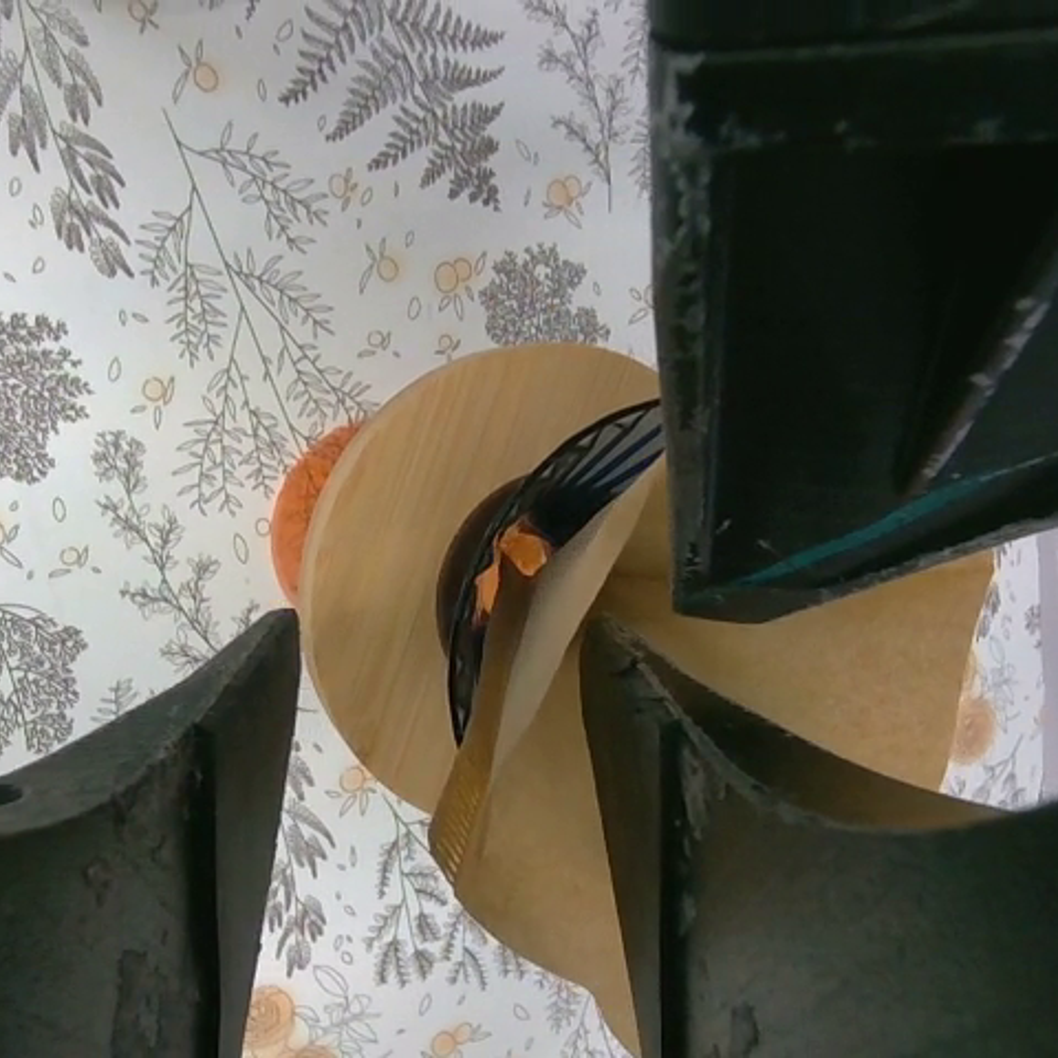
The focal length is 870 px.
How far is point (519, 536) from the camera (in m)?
0.18
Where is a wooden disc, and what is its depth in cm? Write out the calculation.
Position in the image: (477, 424)
Endpoints: (337, 726), (539, 347)
Apparent span = sqrt((539 - 337)^2 + (726 - 347)^2) = 429 px
Real span ≈ 9.7 cm
Distance = focal length * real span / apparent span = 870 * 9.7 / 429 = 19.7 cm
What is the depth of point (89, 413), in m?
0.29
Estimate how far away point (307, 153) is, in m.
0.31
